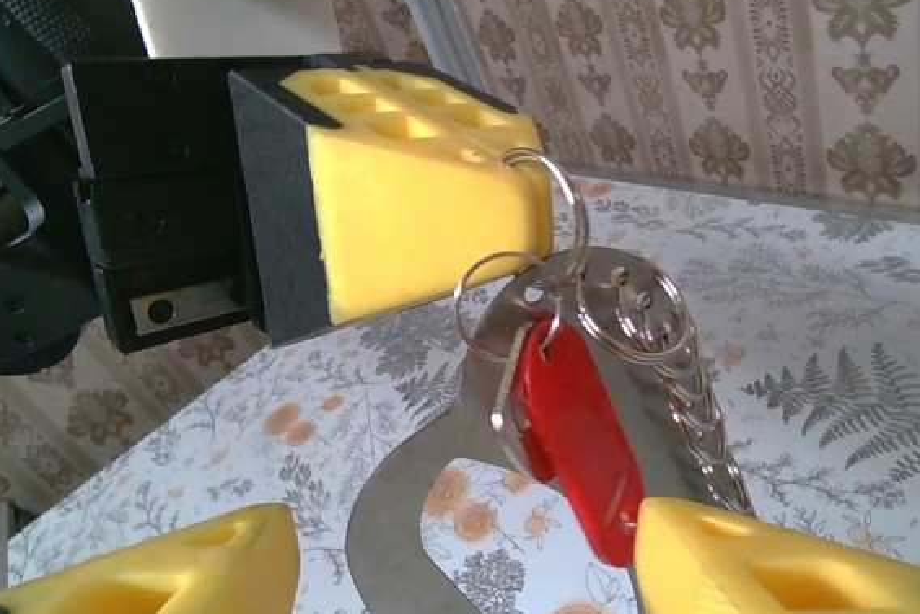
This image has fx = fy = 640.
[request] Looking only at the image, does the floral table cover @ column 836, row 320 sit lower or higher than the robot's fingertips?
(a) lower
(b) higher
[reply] (b)
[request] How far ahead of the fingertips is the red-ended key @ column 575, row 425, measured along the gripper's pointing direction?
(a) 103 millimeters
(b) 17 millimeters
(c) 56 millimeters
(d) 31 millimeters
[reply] (b)
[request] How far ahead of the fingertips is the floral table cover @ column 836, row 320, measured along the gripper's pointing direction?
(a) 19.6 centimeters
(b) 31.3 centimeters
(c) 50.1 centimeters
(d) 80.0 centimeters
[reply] (b)
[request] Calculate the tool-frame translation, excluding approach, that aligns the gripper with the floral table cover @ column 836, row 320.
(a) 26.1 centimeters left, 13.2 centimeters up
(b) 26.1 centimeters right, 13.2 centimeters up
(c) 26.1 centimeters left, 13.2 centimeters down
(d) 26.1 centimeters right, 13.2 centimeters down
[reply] (d)
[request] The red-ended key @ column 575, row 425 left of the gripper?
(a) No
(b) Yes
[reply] (a)
